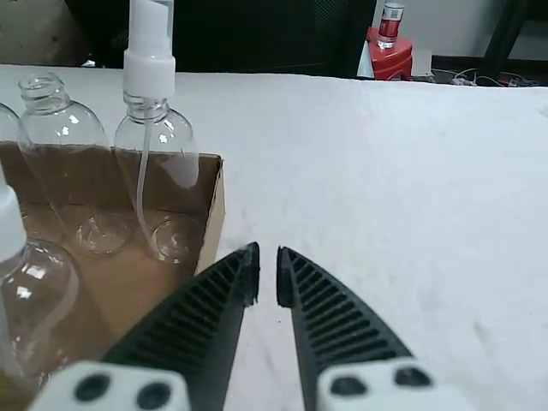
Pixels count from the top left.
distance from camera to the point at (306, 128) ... 44 cm.
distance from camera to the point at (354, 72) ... 69 cm.
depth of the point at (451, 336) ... 25 cm.
